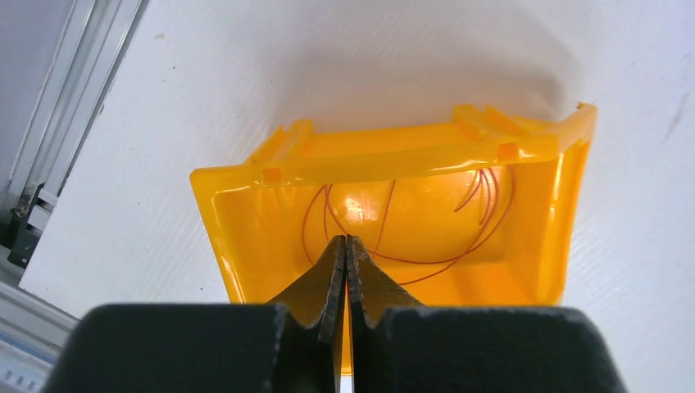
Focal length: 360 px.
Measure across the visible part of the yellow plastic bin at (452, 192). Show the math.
Real size ≈ 17.8 cm
Opposite edges: (198, 205), (575, 205)
Size in the image = 575 - 198 = 377 px
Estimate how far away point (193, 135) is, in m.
0.219
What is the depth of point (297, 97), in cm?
20.5
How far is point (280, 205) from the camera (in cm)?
23.0
